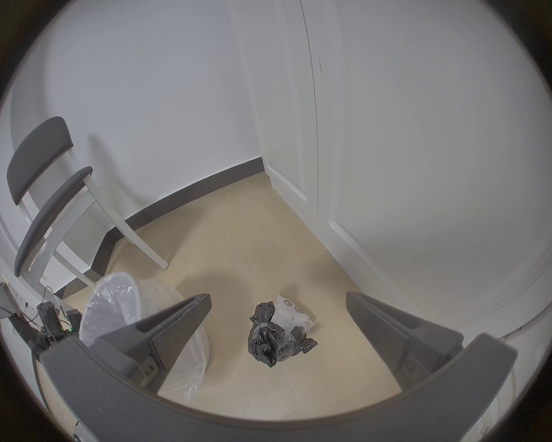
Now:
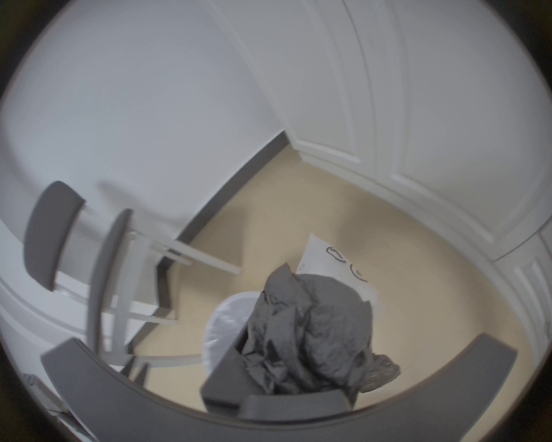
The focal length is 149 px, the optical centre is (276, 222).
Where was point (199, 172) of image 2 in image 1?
[174, 162]
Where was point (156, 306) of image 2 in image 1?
[89, 267]
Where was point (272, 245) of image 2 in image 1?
[203, 254]
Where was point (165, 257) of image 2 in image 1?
[115, 228]
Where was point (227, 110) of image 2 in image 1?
[220, 117]
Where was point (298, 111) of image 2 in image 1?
[268, 135]
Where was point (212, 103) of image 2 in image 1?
[209, 106]
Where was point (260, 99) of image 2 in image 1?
[255, 118]
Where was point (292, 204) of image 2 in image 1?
[239, 223]
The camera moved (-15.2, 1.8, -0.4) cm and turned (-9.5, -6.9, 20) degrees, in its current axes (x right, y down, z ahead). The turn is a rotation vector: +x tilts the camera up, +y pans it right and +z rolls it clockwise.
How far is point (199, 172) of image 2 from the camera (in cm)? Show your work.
In image 1: (174, 162)
Lens distortion: too large to triangulate
Depth: about 65.9 cm
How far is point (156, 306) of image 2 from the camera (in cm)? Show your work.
In image 1: (89, 267)
Lens distortion: too large to triangulate
Depth: about 58.3 cm
